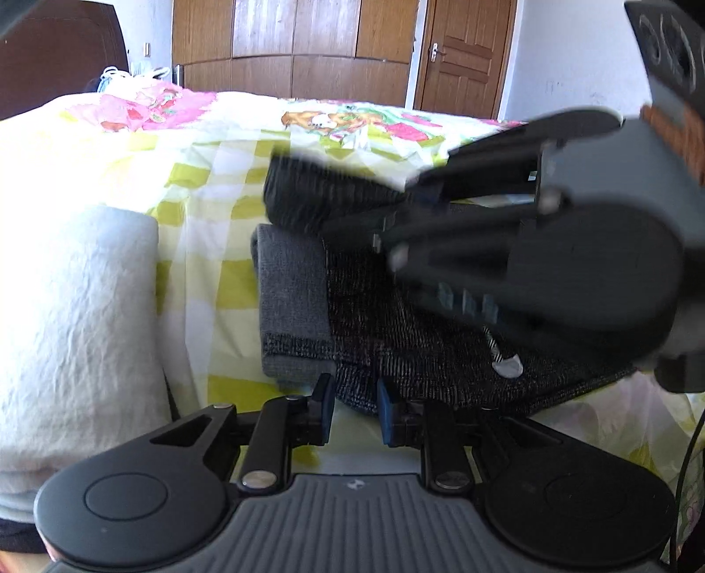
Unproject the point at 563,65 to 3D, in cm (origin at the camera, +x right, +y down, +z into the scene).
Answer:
(171.0, -195.9, 174.1)

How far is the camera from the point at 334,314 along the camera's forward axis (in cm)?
18.1

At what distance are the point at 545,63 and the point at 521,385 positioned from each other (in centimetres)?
319.4

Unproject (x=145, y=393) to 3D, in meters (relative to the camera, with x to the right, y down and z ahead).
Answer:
(-0.080, 0.034, 0.104)

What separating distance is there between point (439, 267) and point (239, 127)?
2.380 feet

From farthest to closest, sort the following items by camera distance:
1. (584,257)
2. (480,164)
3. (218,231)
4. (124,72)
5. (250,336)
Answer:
(124,72) → (218,231) → (250,336) → (480,164) → (584,257)

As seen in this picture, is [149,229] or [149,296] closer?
[149,296]

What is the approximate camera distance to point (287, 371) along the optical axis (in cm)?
15.8

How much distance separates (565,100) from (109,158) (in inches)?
115.65

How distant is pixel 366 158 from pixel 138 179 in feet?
1.05

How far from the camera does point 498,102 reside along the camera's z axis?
259.6 cm

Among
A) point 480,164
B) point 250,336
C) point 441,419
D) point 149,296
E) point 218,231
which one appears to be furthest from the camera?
point 218,231

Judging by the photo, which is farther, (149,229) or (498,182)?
(149,229)

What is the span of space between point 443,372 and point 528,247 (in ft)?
0.37

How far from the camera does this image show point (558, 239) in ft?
0.22

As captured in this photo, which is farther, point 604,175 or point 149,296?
point 149,296

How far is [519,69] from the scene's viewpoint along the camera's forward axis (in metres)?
2.28

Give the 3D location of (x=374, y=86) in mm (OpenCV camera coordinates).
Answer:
(137, -1548, 1958)

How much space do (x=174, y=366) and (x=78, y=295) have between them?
0.227 feet

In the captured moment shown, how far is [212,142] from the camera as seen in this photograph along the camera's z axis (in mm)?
434

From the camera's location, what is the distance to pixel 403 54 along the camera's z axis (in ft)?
5.96

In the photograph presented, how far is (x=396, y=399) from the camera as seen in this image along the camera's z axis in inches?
4.26

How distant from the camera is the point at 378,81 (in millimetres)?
1937
